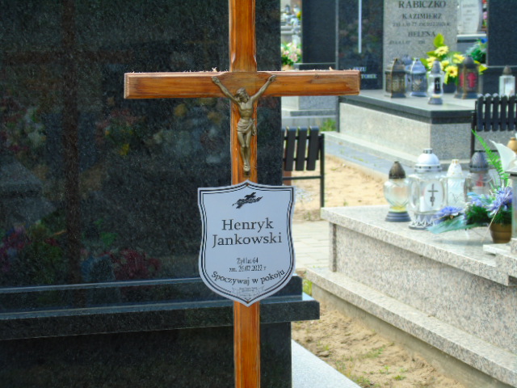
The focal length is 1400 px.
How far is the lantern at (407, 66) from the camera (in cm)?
1193.0
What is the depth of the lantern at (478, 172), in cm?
593.3
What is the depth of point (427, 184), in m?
5.61
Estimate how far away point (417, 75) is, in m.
11.56
